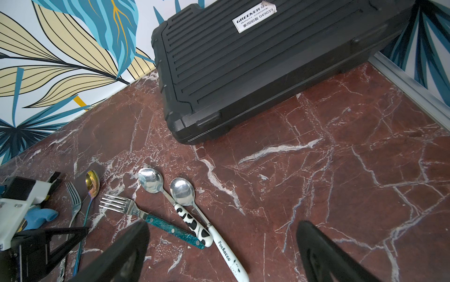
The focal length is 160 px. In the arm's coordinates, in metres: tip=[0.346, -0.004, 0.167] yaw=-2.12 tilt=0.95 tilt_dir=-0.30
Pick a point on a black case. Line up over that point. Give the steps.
Black case: pixel (227, 72)
Where the gripper would land: (257, 223)
Gap right in the image ≈ -0.016 m
Gap up in the image ≈ 0.192 m
Image right, in the arm's axes = (cos(yaw), sin(yaw)) = (cos(-2.12), sin(-2.12)) = (-0.522, -0.853)
Image up, in the arm's axes = (-sin(yaw), cos(yaw)) = (0.853, -0.522)
Move = gap right × image right + gap up × image up = -0.016 × (-0.522, -0.853) + 0.192 × (0.853, -0.522) = (0.172, -0.087) m
New position = tip + move = (0.346, -0.004) + (0.172, -0.087) = (0.518, -0.091) m
Length of the move = √(0.172² + (-0.087)²) = 0.193 m
Lined up already (within 0.02 m)? 0.193 ≥ 0.02, so no
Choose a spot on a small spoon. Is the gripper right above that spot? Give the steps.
Small spoon: pixel (149, 176)
Where the gripper would land: (257, 223)
Gap right in the image ≈ -0.182 m
Gap up in the image ≈ 0.069 m
Image right, in the arm's axes = (cos(yaw), sin(yaw)) = (cos(-2.12), sin(-2.12)) = (-0.522, -0.853)
Image up, in the arm's axes = (-sin(yaw), cos(yaw)) = (0.853, -0.522)
Move = gap right × image right + gap up × image up = -0.182 × (-0.522, -0.853) + 0.069 × (0.853, -0.522) = (0.154, 0.119) m
New position = tip + move = (0.346, -0.004) + (0.154, 0.119) = (0.500, 0.115) m
Length of the move = √(0.154² + 0.119²) = 0.195 m
Lined up (within 0.02 m)? 0.195 ≥ 0.02, so no
